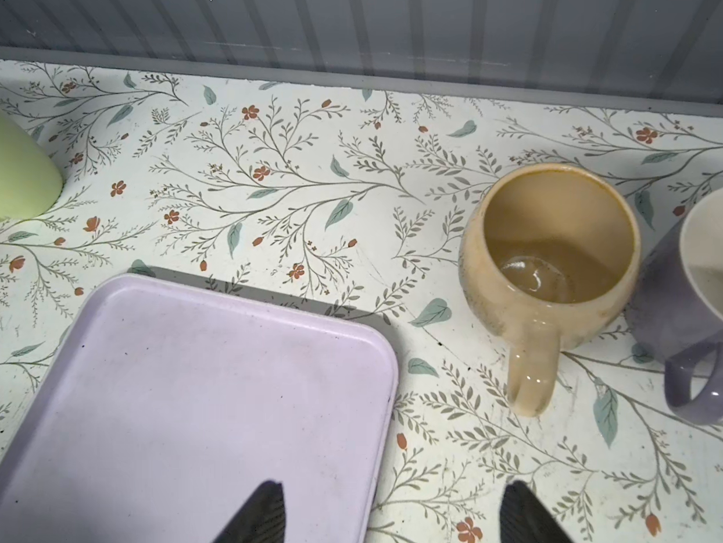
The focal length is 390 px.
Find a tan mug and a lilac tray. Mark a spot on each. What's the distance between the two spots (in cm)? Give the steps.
Tan mug: at (550, 252), depth ≈ 28.3 cm
Lilac tray: at (201, 393), depth ≈ 29.2 cm
Difference across the image ≈ 27.4 cm
Depth difference = 29.2 − 28.3 = 0.9 cm
Total distance = √(difference across the image² + depth difference²) = √(27.4² + 0.9²) = 27.4 cm
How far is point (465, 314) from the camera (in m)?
0.292
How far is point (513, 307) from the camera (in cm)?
20.5
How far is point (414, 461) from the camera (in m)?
0.259
